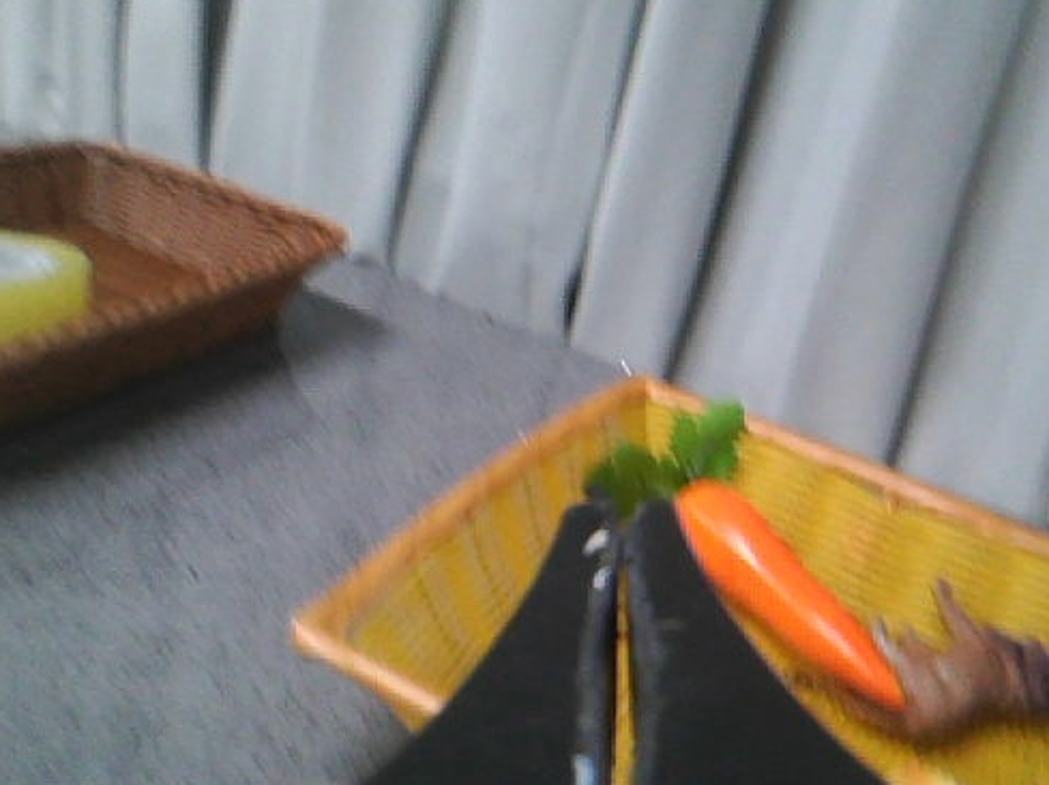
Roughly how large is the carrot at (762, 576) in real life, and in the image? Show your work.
Real span ≈ 13.6 cm
Opposite edges: (683, 491), (882, 706)
Apparent span = √((882 − 683)² + (706 − 491)²) = 293 px
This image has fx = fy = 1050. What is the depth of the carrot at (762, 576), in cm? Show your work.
Depth = focal length × real span / apparent span = 1050 × 13.6 / 293 = 48.7 cm
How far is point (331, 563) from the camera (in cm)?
48.0
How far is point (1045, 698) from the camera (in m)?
0.457
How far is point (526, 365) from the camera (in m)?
0.717
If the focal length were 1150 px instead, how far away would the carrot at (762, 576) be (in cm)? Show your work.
Depth = focal length × real span / apparent span = 1150 × 13.6 / 293 = 53.4 cm
